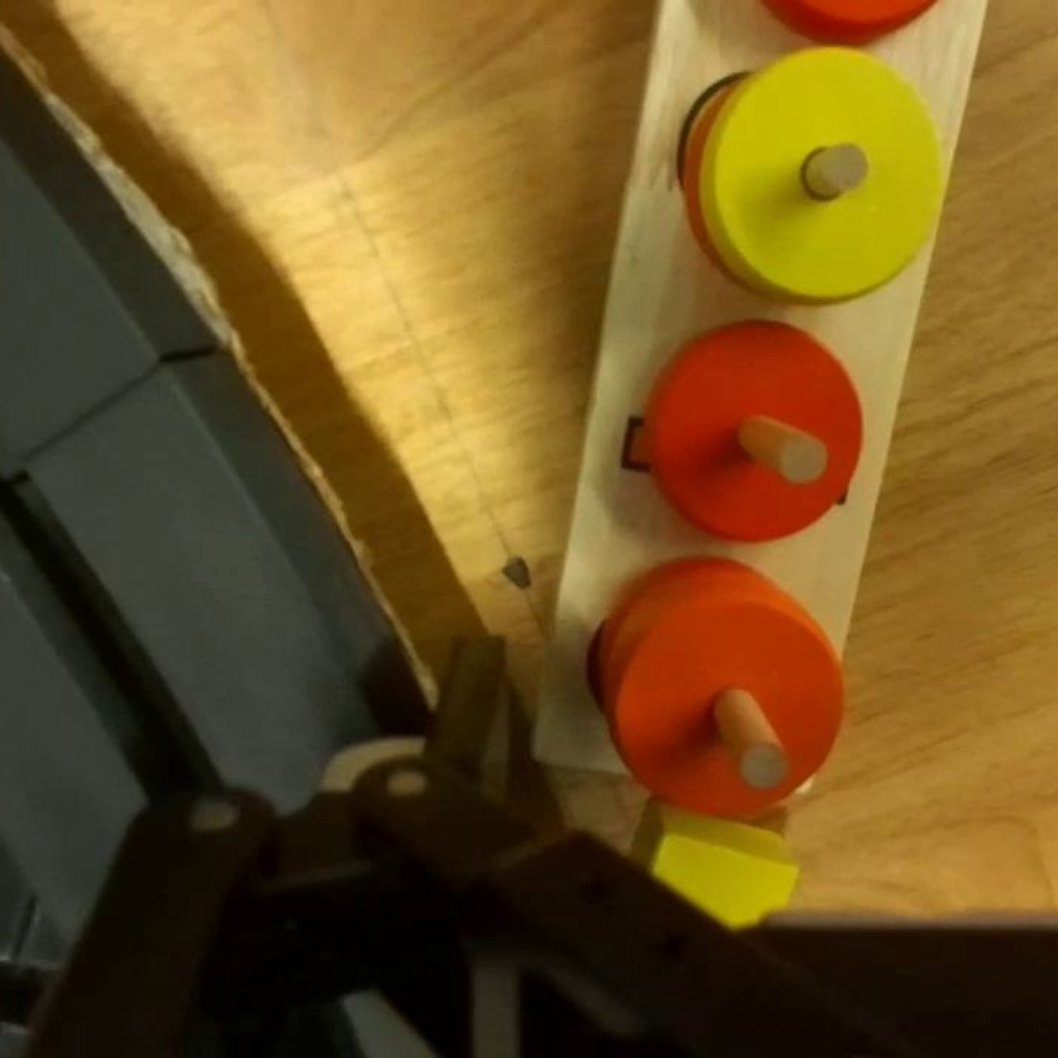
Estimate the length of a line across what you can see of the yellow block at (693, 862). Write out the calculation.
True size ~ 2.9 cm
Opposite edges: (634, 846), (793, 890)
Apparent size = sqrt((793 - 634)**2 + (890 - 846)**2) = 165 px
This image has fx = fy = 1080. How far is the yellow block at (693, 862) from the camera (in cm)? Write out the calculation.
Depth = focal length * true size / apparent size = 1080 * 2.9 / 165 = 19.0 cm
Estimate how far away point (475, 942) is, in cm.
9.6
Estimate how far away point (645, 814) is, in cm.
19.8
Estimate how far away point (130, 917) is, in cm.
9.3
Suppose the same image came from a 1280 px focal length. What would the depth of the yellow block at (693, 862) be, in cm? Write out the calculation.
Depth = focal length * true size / apparent size = 1280 * 2.9 / 165 = 22.5 cm
